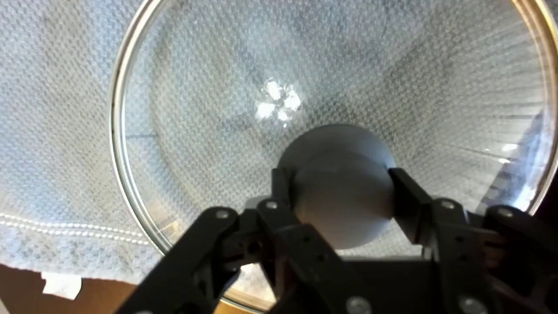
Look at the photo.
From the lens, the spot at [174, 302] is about 3.1 inches away.
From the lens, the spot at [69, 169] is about 10.2 inches away.
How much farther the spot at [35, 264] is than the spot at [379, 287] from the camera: 8.8 inches.
